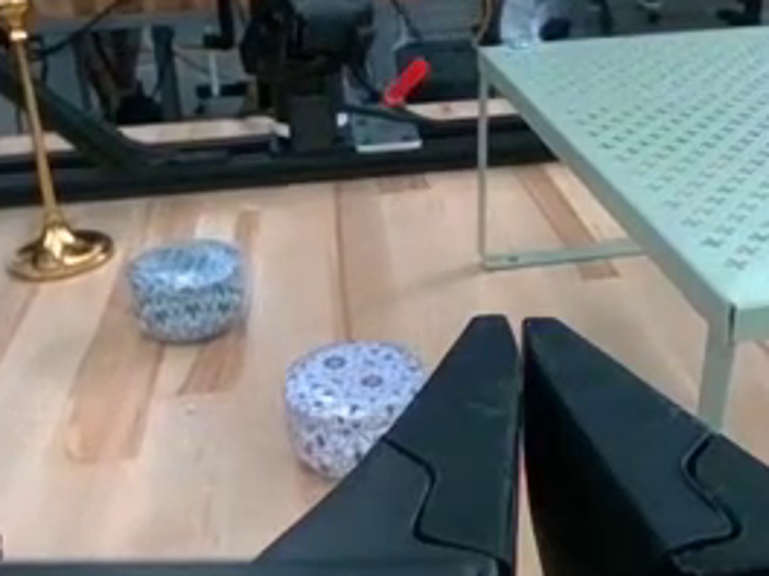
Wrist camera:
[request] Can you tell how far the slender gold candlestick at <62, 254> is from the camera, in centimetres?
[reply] 61.9 centimetres
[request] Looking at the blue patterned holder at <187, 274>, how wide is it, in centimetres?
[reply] 5.9 centimetres
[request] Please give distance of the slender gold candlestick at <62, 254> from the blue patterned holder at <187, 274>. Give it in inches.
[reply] 6.1 inches
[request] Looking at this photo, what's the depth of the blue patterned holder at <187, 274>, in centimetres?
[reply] 51.2 centimetres
